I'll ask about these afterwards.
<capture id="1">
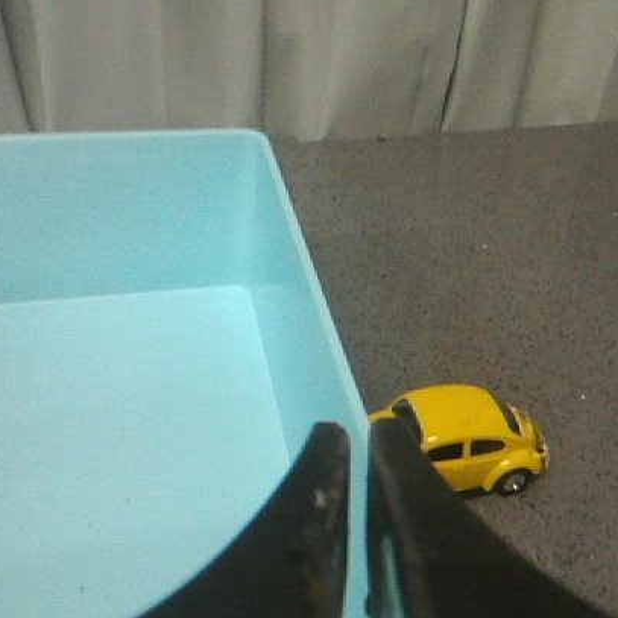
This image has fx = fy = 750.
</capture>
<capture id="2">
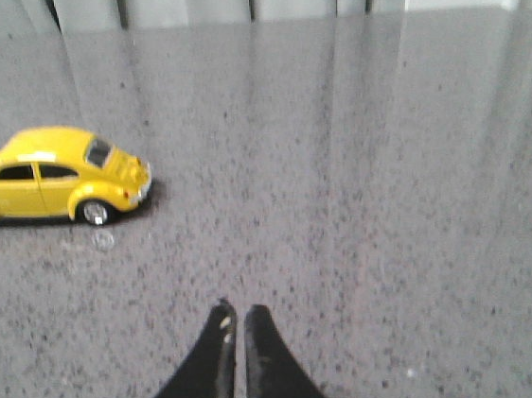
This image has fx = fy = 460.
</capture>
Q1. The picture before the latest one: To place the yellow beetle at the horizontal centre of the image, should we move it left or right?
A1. left

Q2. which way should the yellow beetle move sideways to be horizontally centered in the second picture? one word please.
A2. right

